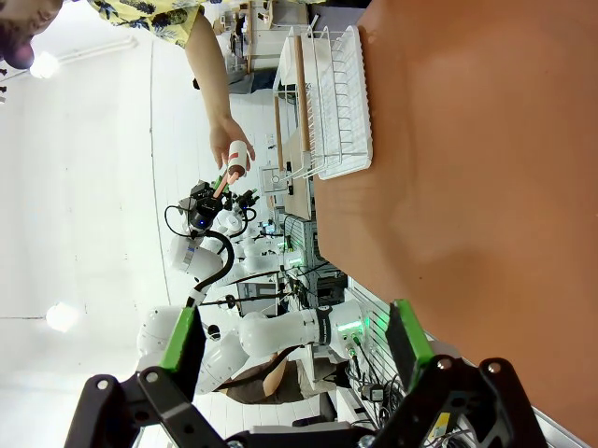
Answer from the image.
The 3D distance between point (434,229) and point (41,219) comes to 4.95 m.
Along the camera's viewing axis, point (434,229) is 0.48 m out.
The scene depth at point (407,257) is 0.58 m.
As for point (41,219) and point (437,157), the farther away is point (41,219).
